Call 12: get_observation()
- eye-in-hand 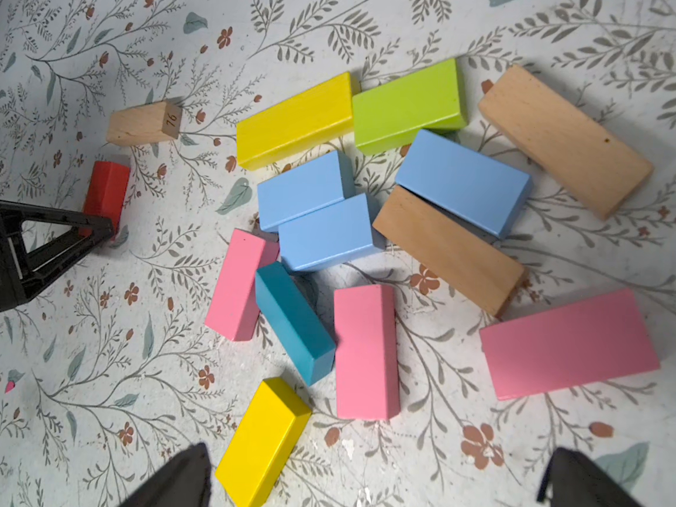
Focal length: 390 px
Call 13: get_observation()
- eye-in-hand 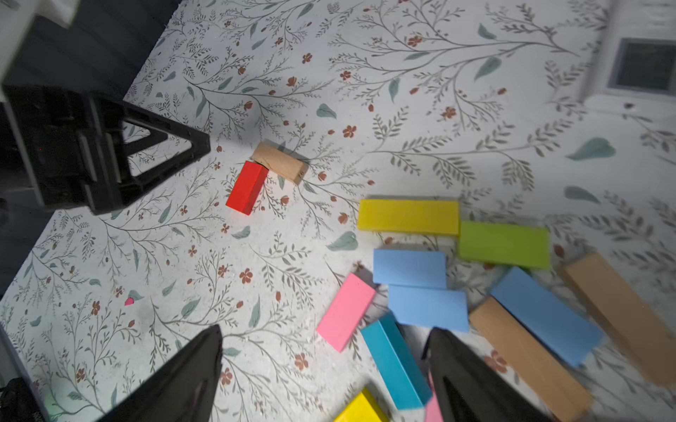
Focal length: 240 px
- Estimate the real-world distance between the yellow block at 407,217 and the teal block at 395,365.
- about 114 millimeters
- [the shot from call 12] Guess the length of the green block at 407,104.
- about 61 millimeters
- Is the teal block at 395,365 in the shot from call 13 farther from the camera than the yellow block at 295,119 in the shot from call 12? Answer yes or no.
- no
